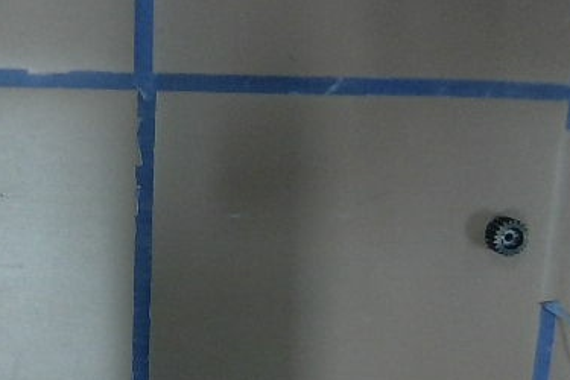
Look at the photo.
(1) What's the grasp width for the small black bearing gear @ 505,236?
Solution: ~24 mm
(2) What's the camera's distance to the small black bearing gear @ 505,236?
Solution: ~404 mm
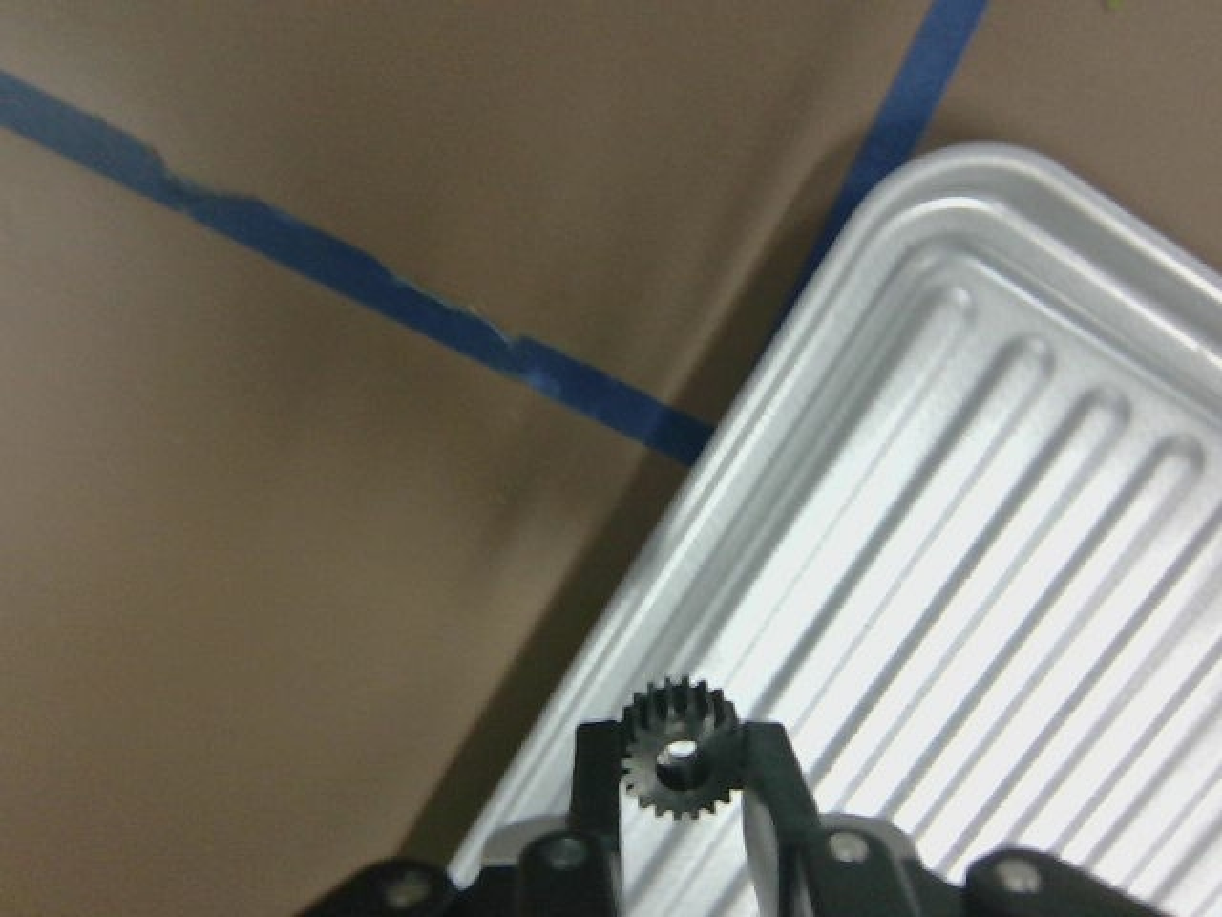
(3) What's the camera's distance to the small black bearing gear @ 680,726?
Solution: ~146 mm
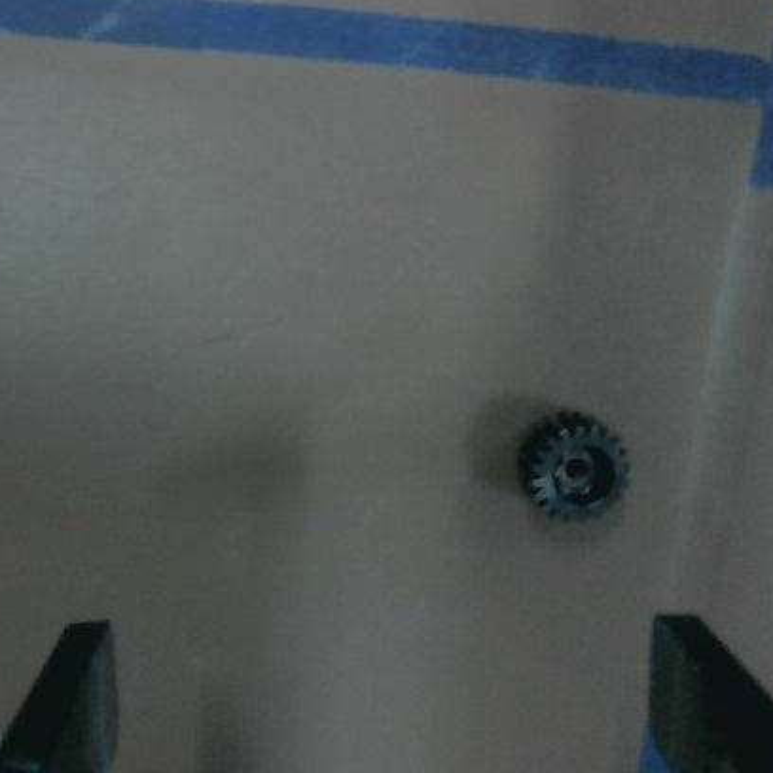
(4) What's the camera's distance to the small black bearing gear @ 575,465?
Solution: ~189 mm
